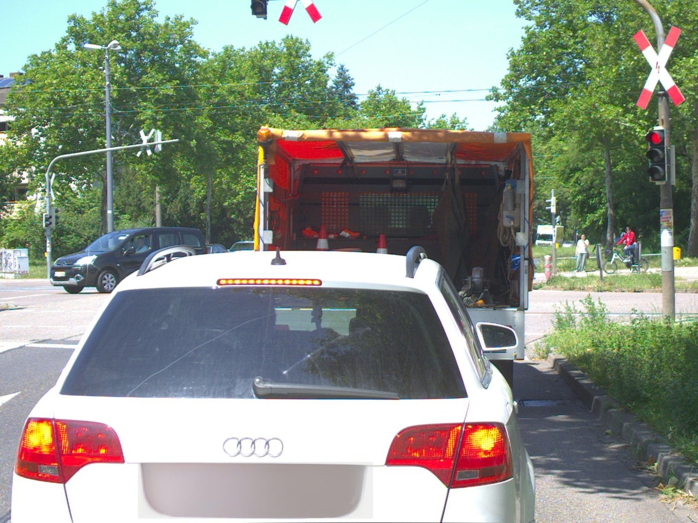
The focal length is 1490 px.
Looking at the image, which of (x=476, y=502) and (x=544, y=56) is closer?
(x=476, y=502)

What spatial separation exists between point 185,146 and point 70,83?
27.2ft

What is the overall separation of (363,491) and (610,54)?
58.7 m

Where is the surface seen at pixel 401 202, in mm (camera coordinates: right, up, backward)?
(531, 594, -15039)

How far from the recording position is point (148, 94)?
3053 inches

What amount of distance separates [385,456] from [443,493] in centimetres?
22

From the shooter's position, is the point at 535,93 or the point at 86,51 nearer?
the point at 535,93

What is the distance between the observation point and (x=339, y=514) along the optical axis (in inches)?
172

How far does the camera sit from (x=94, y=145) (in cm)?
7464

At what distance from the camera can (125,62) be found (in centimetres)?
7593

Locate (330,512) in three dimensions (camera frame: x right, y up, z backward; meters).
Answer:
(-0.06, -0.74, -4.42)

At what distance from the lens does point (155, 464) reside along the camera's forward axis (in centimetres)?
436

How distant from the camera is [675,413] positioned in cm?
1102

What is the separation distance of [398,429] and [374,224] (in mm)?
10729

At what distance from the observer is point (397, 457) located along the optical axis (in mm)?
4315

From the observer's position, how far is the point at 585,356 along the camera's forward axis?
1684 cm

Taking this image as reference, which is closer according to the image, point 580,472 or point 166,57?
point 580,472

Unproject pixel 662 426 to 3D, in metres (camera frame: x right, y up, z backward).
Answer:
(2.29, -1.19, -10.89)

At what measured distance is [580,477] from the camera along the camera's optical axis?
9491 millimetres

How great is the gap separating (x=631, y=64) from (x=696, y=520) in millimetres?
57033

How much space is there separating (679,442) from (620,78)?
55173 millimetres

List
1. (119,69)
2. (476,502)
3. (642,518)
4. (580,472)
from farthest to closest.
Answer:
(119,69) > (580,472) > (642,518) > (476,502)

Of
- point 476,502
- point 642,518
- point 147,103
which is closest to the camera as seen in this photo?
point 476,502
